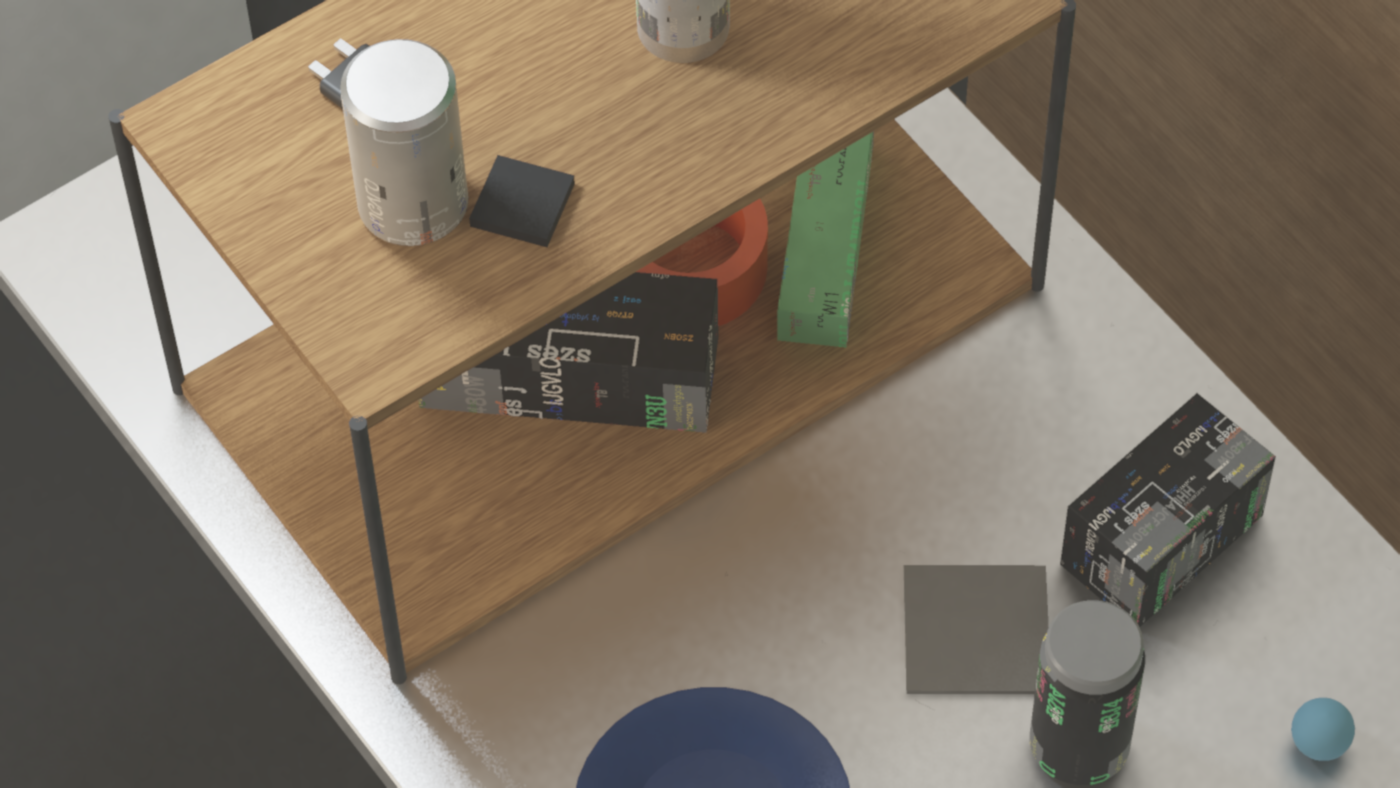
As the crow flies, the box located at (607,360) to the tile located at (522,201) is 0.24 m.
The 3D distance between the can located at (405,142) and the spot at pixel (238,22) comes to 1.44 m.
The spot at pixel (846,14) sits 2.40 m from the camera.
The z-distance from the camera to the jar located at (1087,692) is 2.35 m.
